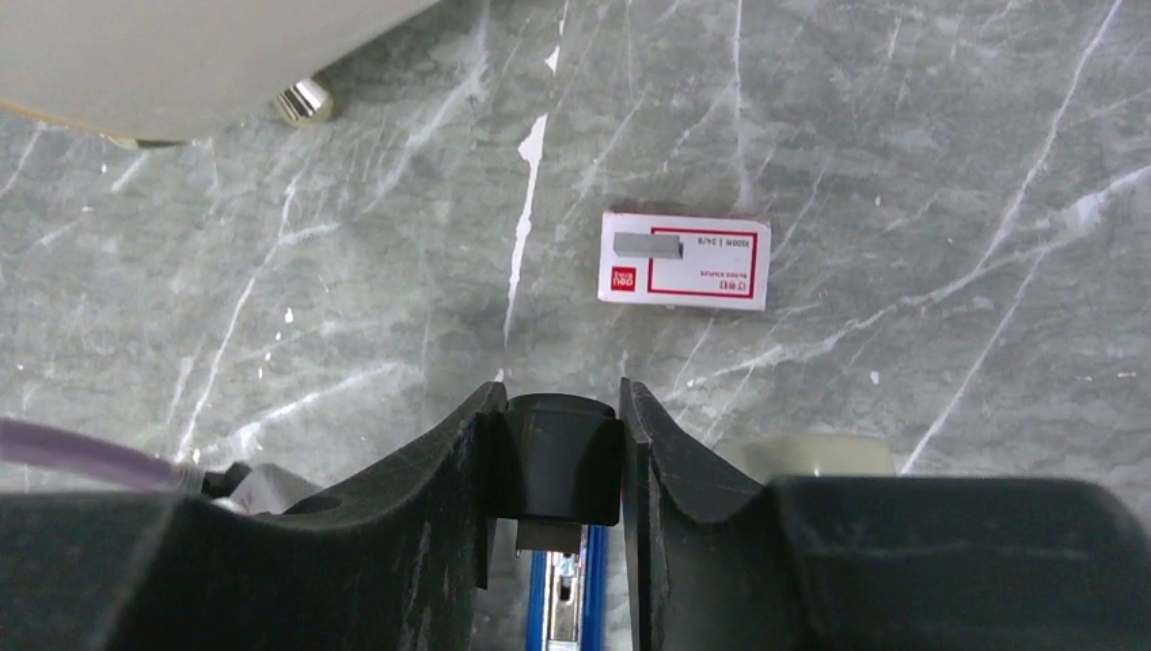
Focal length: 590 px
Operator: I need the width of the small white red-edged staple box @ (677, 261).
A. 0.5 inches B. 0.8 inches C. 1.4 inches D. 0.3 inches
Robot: C
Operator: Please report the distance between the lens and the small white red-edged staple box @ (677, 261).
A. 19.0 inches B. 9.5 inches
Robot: B
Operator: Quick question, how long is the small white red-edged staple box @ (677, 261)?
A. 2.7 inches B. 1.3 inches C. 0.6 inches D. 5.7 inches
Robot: A
